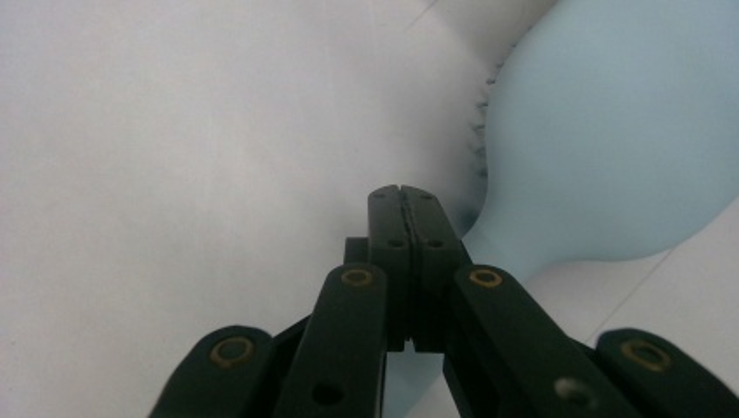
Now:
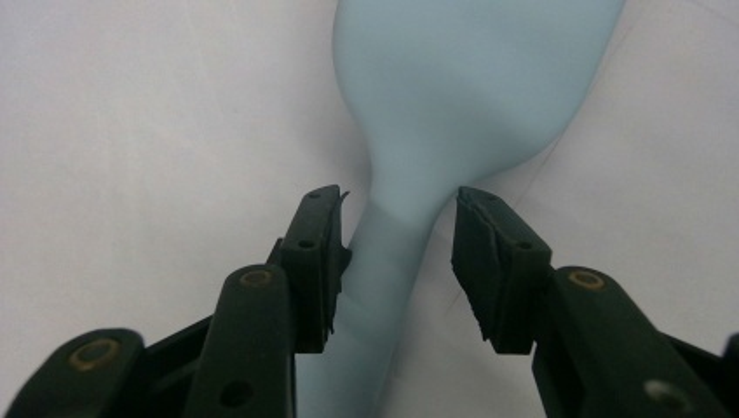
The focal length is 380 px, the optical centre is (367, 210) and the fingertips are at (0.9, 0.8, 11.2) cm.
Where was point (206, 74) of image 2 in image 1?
[334, 106]
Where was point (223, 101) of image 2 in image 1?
[346, 138]
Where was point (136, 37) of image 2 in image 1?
[268, 52]
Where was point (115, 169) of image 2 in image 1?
[217, 184]
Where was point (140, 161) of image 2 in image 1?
[245, 180]
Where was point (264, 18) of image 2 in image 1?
[404, 63]
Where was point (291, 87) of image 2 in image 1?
[419, 140]
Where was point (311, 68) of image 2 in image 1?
[442, 125]
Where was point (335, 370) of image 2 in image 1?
out of view
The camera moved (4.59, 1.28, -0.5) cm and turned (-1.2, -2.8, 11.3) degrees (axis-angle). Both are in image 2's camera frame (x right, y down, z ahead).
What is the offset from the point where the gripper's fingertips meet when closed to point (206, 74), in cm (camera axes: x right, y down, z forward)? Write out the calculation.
Match in image 1: (334, 106)
Lens distortion: small
With the camera's turn undone = (334, 106) rotated by (1.2, 2.8, -11.3) degrees = (332, 105)
Parallax in x = 332 - 206 = 126 px
Pixels from centre = 332 - 367 = -35 px
Depth = (focal length * move right - pixels from centre * move ahead) / parallax = (380 * 4.59 - (-35) * (-0.5)) / 126 = (1744.2 - 17.5) / 126 = 1726.7 / 126 = 13.7 cm
Right of the camera = (x - centre x) * depth / focal length = (206 - 367) * 13.7 / 380 = -5.8 cm
Down from the camera = (y - centre y) * depth / focal length = (74 - 210) * 13.7 / 380 = -4.9 cm
Offset = (right, down, depth) - fingertips = (-5.8, -4.9, 13.7) - (0.9, 0.8, 11.2) = (-6.7, -5.7, 2.5) cm
Between the fingers? no
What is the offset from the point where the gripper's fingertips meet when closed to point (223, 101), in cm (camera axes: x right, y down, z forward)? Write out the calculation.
Match in image 1: (346, 138)
Lens distortion: small
With the camera's turn undone = (346, 138) rotated by (1.2, 2.8, -11.3) degrees = (350, 134)
Parallax in x = 350 - 223 = 127 px
Pixels from centre = 350 - 367 = -17 px
Depth = (focal length * move right - pixels from centre * move ahead) / parallax = (380 * 4.59 - (-17) * (-0.5)) / 127 = (1744.2 - 8.5) / 127 = 1735.7 / 127 = 13.7 cm
Right of the camera = (x - centre x) * depth / focal length = (223 - 367) * 13.7 / 380 = -5.2 cm
Down from the camera = (y - centre y) * depth / focal length = (101 - 210) * 13.7 / 380 = -3.9 cm
Offset = (right, down, depth) - fingertips = (-5.2, -3.9, 13.7) - (0.9, 0.8, 11.2) = (-6.1, -4.7, 2.5) cm
Between the fingers? no
